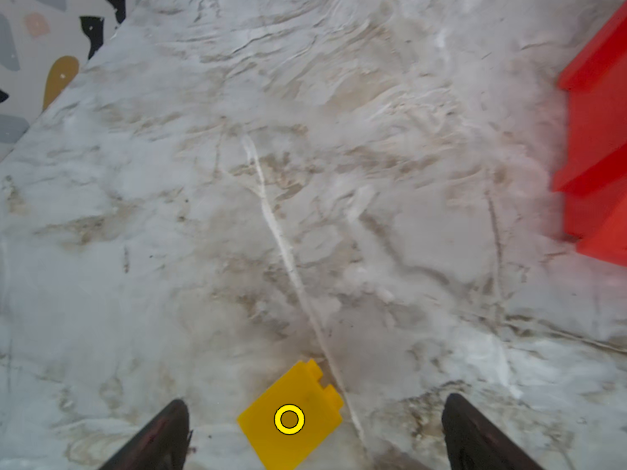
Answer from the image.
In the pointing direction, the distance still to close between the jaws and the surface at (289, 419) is 24 mm.
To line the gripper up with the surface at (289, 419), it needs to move 10 mm left.
